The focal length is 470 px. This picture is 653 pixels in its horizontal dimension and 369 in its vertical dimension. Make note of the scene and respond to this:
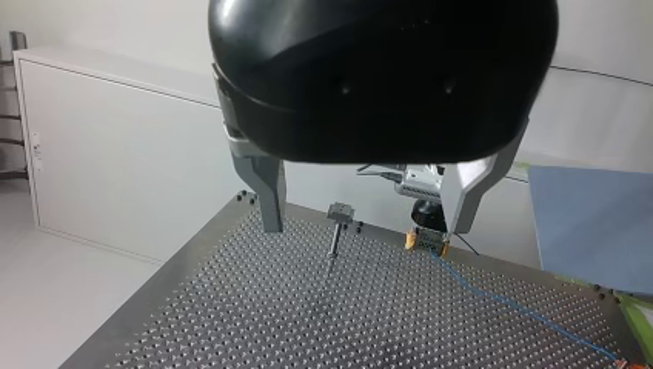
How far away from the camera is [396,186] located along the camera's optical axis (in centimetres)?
63.2

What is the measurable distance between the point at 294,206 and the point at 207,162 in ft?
2.02

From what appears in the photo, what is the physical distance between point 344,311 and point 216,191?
94.3 cm

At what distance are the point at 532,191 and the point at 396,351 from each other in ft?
2.55

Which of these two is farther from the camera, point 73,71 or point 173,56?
point 173,56

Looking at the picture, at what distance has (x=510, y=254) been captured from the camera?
1.45 m

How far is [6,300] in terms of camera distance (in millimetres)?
1497

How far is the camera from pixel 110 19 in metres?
1.67

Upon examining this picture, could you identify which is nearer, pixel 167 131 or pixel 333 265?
pixel 333 265

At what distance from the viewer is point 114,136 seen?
5.187 ft

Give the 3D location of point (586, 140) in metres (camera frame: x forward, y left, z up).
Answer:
(1.477, -0.799, 0.184)

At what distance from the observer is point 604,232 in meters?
1.11

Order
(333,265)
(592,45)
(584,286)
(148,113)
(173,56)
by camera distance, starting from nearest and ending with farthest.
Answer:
(333,265) → (584,286) → (592,45) → (148,113) → (173,56)

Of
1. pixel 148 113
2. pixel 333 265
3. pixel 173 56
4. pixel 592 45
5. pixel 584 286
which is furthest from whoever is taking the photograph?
pixel 173 56

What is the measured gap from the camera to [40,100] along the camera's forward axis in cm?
159.6

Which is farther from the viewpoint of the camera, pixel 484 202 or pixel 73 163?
pixel 73 163

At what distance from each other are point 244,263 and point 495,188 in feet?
2.83

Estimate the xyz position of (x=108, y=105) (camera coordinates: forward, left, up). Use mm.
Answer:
(1538, 731, 307)

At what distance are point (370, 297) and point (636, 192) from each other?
2.876ft

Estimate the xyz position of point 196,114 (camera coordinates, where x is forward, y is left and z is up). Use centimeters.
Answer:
(147.6, 42.6, 26.7)

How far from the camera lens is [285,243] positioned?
89.5 centimetres

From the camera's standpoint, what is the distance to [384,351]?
2.254 feet

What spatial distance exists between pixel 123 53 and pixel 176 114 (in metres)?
0.43
